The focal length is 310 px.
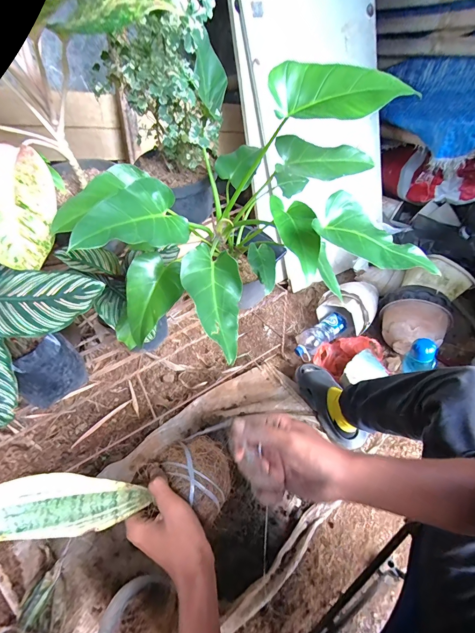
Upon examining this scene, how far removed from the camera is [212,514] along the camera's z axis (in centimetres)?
35.9

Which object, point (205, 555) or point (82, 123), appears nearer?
point (205, 555)

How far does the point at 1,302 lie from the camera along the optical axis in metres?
0.521

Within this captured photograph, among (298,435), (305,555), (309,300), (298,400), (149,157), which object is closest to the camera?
(298,435)

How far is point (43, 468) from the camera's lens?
91.3 cm

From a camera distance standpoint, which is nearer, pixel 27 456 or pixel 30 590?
pixel 30 590

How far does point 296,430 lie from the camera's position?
31.0 cm

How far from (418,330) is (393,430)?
45.9cm

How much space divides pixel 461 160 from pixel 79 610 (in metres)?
1.708

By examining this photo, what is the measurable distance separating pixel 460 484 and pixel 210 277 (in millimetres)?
431

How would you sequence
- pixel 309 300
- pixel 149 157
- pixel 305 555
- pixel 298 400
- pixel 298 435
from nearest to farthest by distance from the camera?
pixel 298 435 < pixel 305 555 < pixel 149 157 < pixel 298 400 < pixel 309 300

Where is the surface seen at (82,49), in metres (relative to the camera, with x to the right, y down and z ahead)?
(-0.576, -0.991, 1.155)

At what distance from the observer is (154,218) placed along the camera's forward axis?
49.8 cm

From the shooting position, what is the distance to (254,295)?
825 millimetres

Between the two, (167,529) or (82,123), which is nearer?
(167,529)

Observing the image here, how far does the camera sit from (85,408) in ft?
3.507

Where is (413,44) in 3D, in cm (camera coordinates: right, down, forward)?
(68.0, -105.3, 120.7)

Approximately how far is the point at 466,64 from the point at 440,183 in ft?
1.486

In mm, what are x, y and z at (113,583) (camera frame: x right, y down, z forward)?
(-270, 583, 665)

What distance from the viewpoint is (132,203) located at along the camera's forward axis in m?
0.463

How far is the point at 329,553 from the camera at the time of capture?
2.237 ft

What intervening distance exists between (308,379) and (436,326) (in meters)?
0.450

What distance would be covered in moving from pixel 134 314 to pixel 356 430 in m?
0.660
